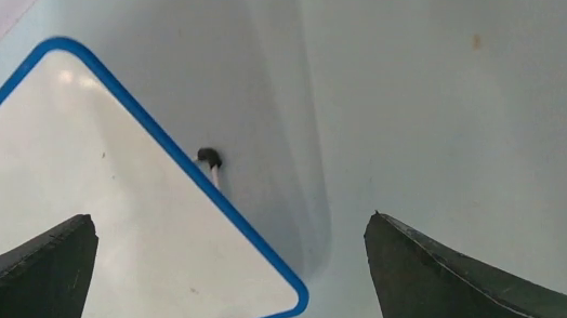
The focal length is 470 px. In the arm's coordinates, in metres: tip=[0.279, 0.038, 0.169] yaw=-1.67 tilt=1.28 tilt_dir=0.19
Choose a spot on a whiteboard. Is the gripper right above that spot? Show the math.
Whiteboard: at (62, 154)
Spot straight below the gripper: (426, 254)
Error right in the image ≈ -0.144 m
Error up in the image ≈ 0.056 m
Image right, in the arm's axes = (cos(yaw), sin(yaw)) = (cos(-1.67), sin(-1.67)) = (-0.099, -0.995)
Image up, in the arm's axes = (-sin(yaw), cos(yaw)) = (0.995, -0.099)
Move = error right × image right + error up × image up = -0.144 × (-0.099, -0.995) + 0.056 × (0.995, -0.099) = (0.070, 0.138) m
New position = tip + move = (0.279, 0.038) + (0.070, 0.138) = (0.349, 0.176) m
Distance to move = √(0.070² + 0.138²) = 0.155 m
Lined up (within 0.02 m)? 0.155 ≥ 0.02, so no
